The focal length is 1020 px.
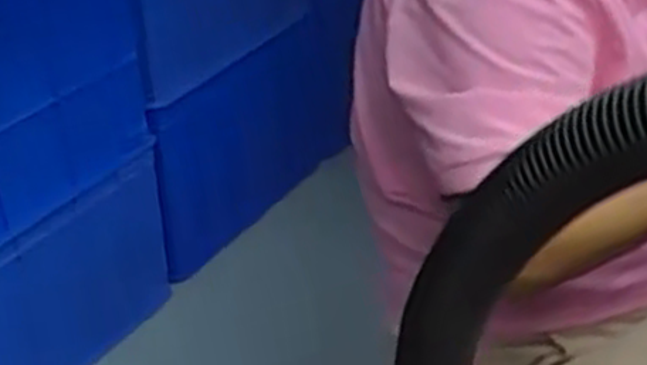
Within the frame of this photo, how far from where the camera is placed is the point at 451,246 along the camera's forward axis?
13.52 inches

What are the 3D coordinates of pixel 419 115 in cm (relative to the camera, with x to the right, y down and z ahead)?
(6.9, -4.8, 75.1)

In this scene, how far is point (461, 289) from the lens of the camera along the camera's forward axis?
34.9 centimetres

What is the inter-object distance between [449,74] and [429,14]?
0.059m

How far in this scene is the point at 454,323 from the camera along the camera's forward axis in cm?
36.0

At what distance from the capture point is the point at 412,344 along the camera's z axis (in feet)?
1.235

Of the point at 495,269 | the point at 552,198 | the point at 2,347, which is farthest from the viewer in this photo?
the point at 2,347

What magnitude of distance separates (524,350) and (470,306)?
560mm

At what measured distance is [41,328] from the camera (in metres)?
1.591

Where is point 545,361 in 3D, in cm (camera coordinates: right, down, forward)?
(18.6, 15.1, 87.9)

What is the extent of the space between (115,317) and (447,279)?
1.429 meters

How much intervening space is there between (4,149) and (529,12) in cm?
92.0

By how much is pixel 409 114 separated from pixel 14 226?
92.5cm

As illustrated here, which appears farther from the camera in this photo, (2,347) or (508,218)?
(2,347)

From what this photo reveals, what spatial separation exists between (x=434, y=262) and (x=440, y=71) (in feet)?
1.555

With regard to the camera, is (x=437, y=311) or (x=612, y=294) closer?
(x=437, y=311)

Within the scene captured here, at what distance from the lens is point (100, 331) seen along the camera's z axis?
1695 millimetres

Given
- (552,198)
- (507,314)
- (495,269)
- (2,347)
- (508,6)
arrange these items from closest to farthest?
1. (552,198)
2. (495,269)
3. (508,6)
4. (507,314)
5. (2,347)

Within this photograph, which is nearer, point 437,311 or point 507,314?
point 437,311

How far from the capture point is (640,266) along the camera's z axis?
2.873ft

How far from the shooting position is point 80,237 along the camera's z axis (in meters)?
1.590

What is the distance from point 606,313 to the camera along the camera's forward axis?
0.885 meters

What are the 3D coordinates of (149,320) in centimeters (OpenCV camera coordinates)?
(-31.1, 24.6, 180.6)
